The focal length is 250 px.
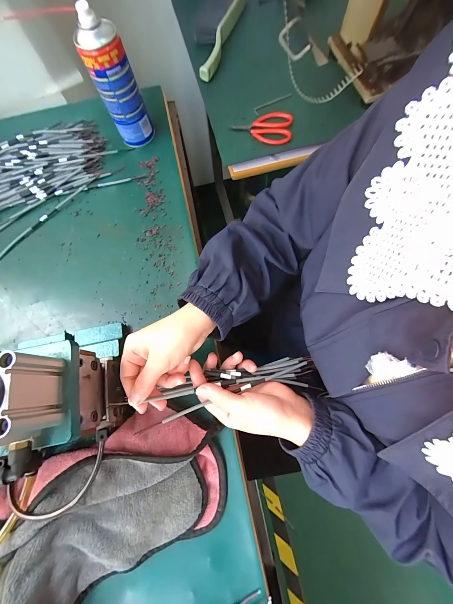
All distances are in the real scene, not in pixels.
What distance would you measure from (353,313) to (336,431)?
0.455 ft

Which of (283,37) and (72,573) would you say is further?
(283,37)

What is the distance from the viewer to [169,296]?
39.3 cm

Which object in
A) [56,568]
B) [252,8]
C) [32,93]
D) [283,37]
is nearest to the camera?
[56,568]

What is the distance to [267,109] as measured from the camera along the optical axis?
498 mm

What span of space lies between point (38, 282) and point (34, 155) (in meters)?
0.255

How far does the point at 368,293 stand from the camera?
0.225 m

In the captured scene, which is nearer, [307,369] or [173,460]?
[173,460]

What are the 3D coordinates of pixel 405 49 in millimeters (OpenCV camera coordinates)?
(288, -408, 403)

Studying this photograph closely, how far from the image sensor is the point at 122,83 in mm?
392

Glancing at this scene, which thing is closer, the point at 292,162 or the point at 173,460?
the point at 173,460

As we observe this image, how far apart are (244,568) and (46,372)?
31.1 cm

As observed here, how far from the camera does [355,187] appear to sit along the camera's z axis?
23.4 centimetres

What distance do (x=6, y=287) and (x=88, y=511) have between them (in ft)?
1.174

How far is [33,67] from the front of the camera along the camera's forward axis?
1.589ft

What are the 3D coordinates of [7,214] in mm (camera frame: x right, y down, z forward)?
(-398, -159, 453)

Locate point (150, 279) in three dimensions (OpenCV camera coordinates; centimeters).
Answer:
(-12.4, -3.6, 40.4)

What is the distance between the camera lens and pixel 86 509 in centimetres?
28.3

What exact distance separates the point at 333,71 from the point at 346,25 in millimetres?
67

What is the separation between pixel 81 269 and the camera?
41.7cm

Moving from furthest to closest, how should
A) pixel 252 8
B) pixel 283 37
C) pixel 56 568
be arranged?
pixel 252 8
pixel 283 37
pixel 56 568

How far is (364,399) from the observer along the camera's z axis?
263mm

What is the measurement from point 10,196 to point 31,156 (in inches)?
3.35
